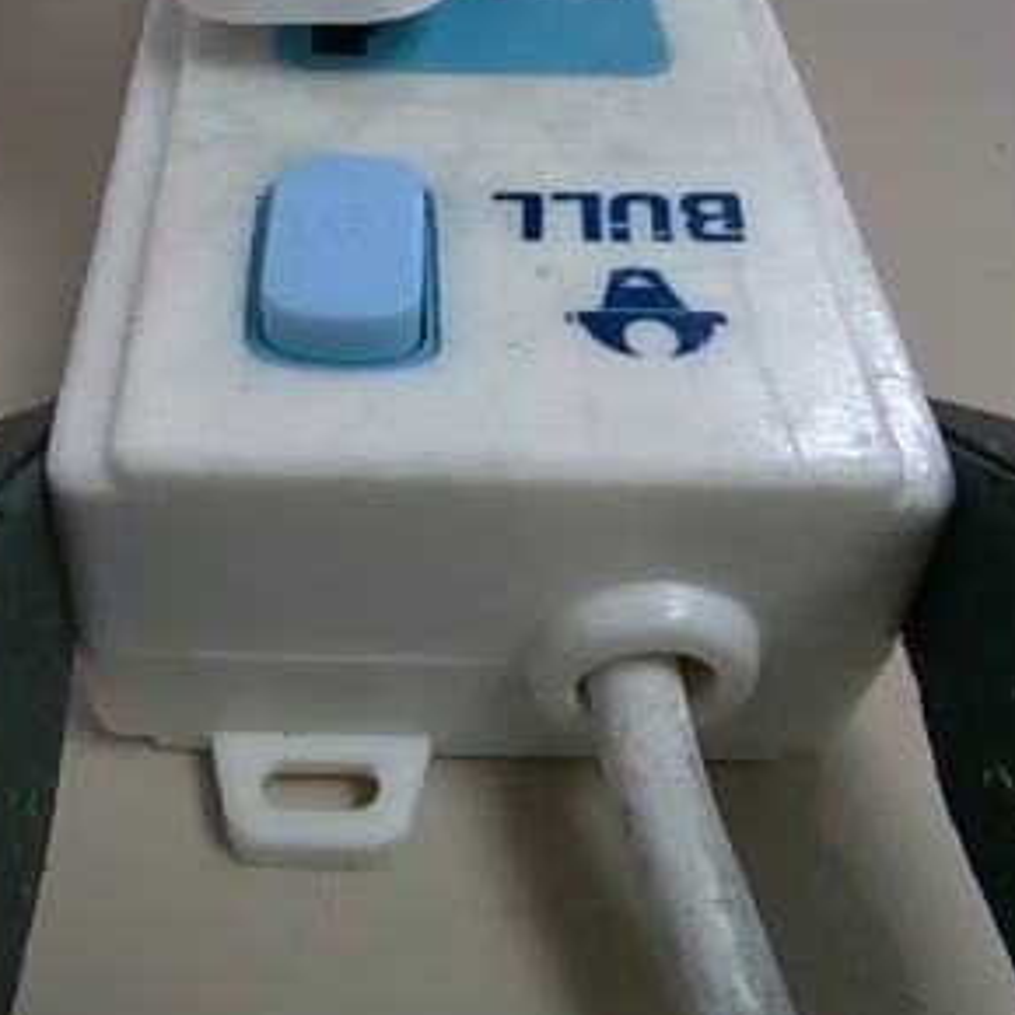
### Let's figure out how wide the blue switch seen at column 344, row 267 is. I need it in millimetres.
Maybe 11 mm.

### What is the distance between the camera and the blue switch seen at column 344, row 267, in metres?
Approximately 0.091 m.

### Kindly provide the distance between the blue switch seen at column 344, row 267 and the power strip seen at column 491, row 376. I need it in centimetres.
I get 1.2 cm.

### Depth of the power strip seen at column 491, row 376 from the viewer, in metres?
The depth is 0.090 m.

